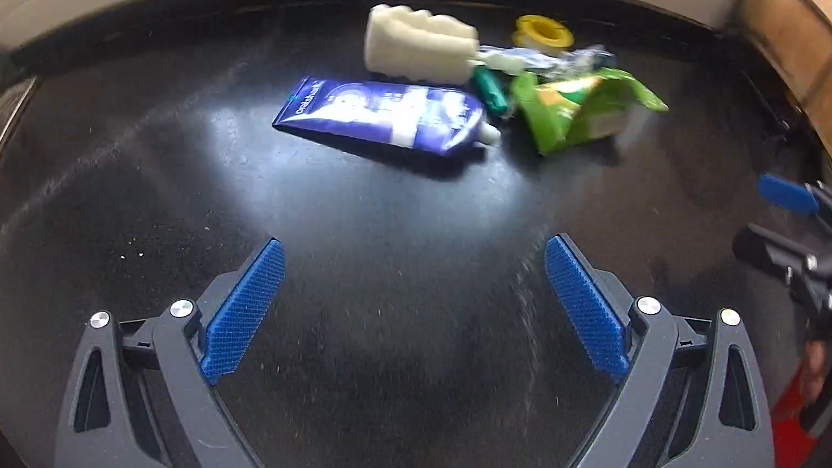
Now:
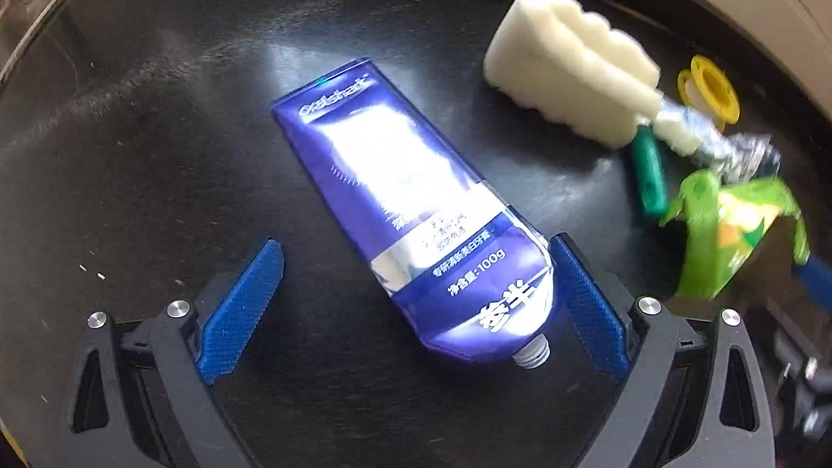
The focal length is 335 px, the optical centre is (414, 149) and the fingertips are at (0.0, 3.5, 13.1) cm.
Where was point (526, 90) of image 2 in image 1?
[393, 67]
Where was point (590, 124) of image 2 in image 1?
[438, 73]
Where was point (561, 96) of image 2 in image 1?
[414, 63]
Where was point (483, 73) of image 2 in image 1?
[366, 66]
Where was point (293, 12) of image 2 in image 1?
[228, 70]
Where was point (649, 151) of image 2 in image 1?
[485, 78]
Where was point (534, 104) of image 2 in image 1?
[401, 73]
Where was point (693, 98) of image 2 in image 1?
[525, 42]
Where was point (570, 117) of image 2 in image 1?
[424, 74]
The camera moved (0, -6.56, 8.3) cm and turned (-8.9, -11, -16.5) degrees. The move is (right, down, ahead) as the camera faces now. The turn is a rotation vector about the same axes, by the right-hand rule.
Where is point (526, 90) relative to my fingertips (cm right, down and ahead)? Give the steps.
In image 1: (393, 67)
Lens distortion: small
Without the rotation = (393, 67) rotated by (8.9, 11, 16.5) degrees = (491, 15)
Shift in y = 15 - 90 = -75 px
Pixels from centre = 15 - 149 = -134 px
Depth = (focal length × move down - pixels from centre × move ahead) / shift = (335 × (-6.56) - (-134) × 8.3) / (-75) = (-2197.6 - (-1112.2)) / (-75) = -1085.4 / (-75) = 14.5 cm
Right of the camera ≈ 5.1 cm
Down from the camera ≈ -2.7 cm
From the fingertips = (right, down, depth) - fingertips = (5.1, -2.7, 14.5) - (0.0, 3.5, 13.1) = (5.1, -6.2, 1.4) cm
Between the fingers? no
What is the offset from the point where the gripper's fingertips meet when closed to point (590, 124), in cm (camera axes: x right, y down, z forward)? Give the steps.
In image 1: (438, 73)
Lens distortion: significant, but it mostly cancels in the depth
Without the rotation = (438, 73) rotated by (8.9, 11, 16.5) degrees = (537, 33)
Shift in y = 33 - 124 = -91 px
Pixels from centre = 33 - 149 = -116 px
Depth = (focal length × move down - pixels from centre × move ahead) / shift = (335 × (-6.56) - (-116) × 8.3) / (-91) = (-2197.6 - (-962.8)) / (-91) = -1234.8 / (-91) = 13.6 cm
Right of the camera ≈ 7.9 cm
Down from the camera ≈ -1.1 cm
From the fingertips = (right, down, depth) - fingertips = (7.9, -1.1, 13.6) - (0.0, 3.5, 13.1) = (7.9, -4.6, 0.5) cm
Between the fingers? no
